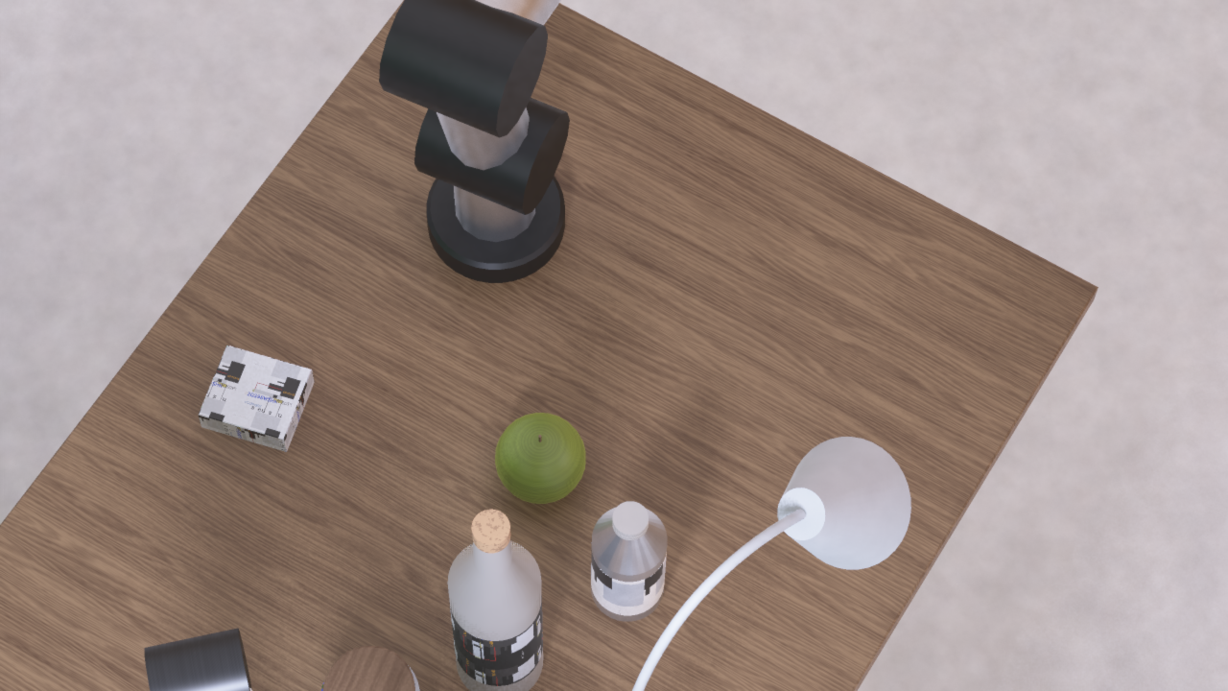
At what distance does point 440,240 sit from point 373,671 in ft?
1.475

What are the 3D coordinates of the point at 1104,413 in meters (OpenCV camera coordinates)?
(0.606, 0.084, 3.513)

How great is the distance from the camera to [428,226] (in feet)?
8.637

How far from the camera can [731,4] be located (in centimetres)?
376.9

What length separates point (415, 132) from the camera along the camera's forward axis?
270.8 cm

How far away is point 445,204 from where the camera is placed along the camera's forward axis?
263.4 centimetres

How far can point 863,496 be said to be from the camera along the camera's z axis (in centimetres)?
217.9

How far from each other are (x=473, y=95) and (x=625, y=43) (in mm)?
493

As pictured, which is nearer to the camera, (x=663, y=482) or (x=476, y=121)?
(x=476, y=121)

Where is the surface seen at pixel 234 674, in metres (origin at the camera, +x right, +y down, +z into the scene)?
(-0.270, 0.234, 2.027)

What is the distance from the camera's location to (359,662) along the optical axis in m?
2.365

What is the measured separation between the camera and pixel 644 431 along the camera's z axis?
2.573 meters

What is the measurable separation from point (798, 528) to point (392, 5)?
69.30 inches

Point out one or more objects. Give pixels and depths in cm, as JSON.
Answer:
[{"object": "bottle", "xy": [496, 609], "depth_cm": 228.0}]

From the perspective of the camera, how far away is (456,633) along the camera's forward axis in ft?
7.759

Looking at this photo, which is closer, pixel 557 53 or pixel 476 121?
pixel 476 121

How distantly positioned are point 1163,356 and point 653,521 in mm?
1328

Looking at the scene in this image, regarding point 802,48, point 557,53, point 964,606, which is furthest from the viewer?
point 802,48
